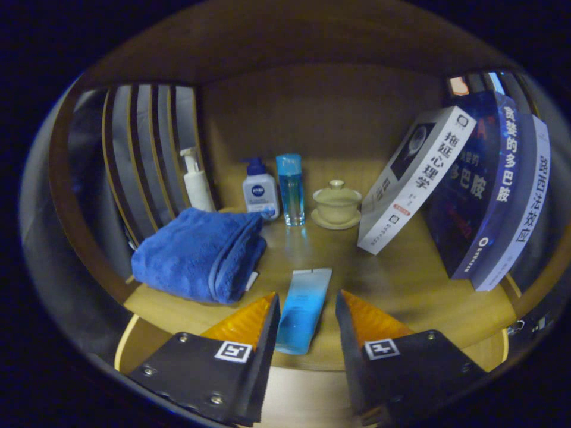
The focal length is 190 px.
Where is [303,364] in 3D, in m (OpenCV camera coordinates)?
(0.009, 0.144, 0.115)

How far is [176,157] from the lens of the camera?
30.9 centimetres

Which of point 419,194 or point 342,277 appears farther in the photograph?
point 342,277

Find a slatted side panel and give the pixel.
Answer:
(150,154)

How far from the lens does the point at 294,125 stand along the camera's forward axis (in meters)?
0.33

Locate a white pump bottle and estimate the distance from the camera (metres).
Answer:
(197, 181), 0.333 metres

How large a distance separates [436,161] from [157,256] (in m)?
0.34

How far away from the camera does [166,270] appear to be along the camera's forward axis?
0.18 m

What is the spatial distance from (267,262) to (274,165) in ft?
0.73

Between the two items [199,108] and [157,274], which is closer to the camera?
[157,274]

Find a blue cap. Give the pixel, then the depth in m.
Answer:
[289,165], 0.283 m

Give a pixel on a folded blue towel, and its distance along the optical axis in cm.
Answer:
[200,255], 19.1 cm

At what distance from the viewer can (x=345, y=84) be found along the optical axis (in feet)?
0.87

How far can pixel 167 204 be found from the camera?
29.6 cm

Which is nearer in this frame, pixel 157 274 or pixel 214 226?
pixel 157 274

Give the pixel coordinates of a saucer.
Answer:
[338, 226]

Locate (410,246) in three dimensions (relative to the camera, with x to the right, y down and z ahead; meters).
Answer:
(0.184, 0.055, 0.244)

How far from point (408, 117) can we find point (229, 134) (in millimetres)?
357

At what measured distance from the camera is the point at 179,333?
0.217 feet

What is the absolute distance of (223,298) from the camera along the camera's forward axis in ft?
0.57

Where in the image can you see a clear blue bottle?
(290,191)

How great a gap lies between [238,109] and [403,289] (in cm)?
44.2

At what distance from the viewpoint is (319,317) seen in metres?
0.16
